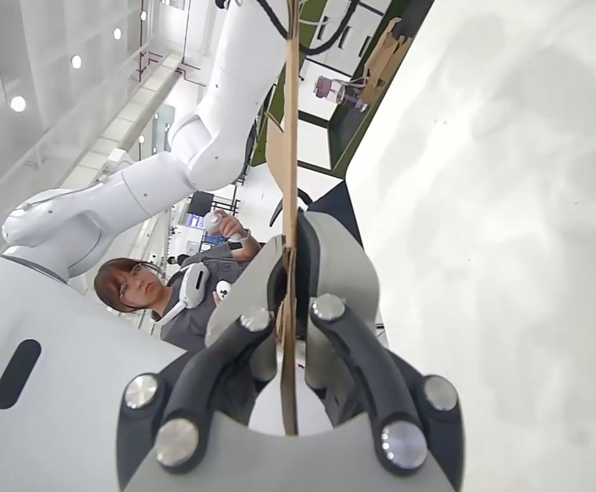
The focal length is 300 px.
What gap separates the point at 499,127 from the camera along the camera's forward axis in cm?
31.0

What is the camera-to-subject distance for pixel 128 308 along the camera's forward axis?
992 millimetres

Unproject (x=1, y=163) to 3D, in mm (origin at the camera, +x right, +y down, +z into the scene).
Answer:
(-4265, -1180, 3968)

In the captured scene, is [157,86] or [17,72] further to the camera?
[157,86]

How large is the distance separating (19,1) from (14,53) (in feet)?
2.202

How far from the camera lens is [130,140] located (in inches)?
223.66

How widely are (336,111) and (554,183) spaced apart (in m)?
1.121

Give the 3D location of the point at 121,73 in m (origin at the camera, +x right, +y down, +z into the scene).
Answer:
(-3.692, -3.575, 5.830)

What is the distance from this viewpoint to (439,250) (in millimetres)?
376

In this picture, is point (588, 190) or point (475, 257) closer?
point (588, 190)

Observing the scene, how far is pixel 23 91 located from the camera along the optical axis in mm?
3980

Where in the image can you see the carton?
(292,105)

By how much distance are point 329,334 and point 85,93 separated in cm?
699.4

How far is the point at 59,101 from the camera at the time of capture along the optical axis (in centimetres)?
462.7

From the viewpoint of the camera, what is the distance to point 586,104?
0.225m

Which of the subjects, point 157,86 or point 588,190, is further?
point 157,86

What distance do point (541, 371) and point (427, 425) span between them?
0.829 ft

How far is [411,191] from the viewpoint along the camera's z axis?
450 mm
